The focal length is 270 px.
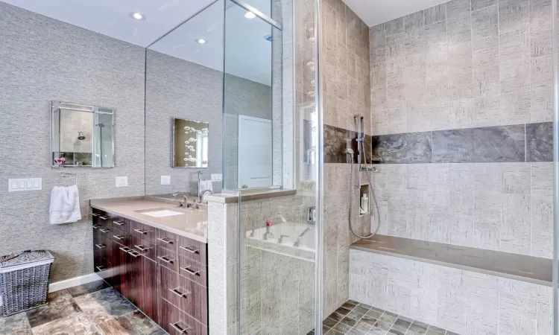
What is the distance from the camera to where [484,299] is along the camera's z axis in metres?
2.03

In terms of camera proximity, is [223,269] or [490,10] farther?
[490,10]

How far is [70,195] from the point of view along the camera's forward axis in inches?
104

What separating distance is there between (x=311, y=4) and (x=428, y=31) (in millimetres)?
1438

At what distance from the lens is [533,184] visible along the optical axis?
2240 millimetres

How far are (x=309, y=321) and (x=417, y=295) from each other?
1.03 m

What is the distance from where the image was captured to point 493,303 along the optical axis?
2.00m

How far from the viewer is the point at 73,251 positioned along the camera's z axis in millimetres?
2801

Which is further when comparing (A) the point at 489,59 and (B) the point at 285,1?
(A) the point at 489,59

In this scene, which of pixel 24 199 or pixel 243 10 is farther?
pixel 24 199

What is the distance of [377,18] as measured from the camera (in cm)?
289

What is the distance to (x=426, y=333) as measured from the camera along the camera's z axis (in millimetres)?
2125

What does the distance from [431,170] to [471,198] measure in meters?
0.42

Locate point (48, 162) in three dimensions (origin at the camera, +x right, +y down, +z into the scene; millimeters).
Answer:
(-2237, -47, 2605)

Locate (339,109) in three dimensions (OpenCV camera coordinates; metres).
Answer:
(0.56, -0.54, 2.51)

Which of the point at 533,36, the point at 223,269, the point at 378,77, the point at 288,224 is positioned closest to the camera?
the point at 223,269

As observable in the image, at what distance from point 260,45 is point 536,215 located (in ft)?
8.67

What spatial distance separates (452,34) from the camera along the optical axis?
260 cm

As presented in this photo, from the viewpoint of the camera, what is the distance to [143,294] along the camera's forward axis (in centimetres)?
218

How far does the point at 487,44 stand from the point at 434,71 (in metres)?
0.45

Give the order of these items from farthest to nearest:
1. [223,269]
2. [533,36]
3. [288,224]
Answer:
[533,36], [288,224], [223,269]

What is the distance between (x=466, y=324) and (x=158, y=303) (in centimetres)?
237

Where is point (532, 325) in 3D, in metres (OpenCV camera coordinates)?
(1.76, 1.10, 1.87)
